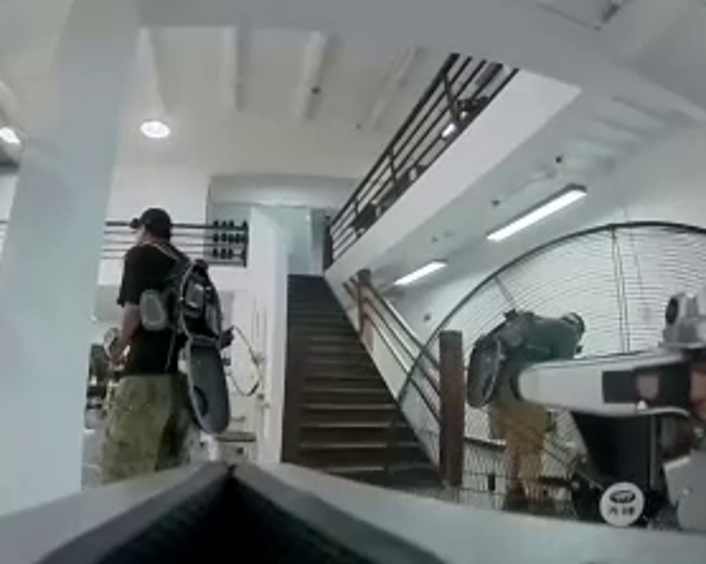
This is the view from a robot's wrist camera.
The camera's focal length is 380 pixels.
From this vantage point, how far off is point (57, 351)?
About 0.75 m
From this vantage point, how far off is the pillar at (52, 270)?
About 0.77 m
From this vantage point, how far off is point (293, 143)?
About 7.81 m
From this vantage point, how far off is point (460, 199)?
About 3.64 m
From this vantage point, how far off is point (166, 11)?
About 1.23 m
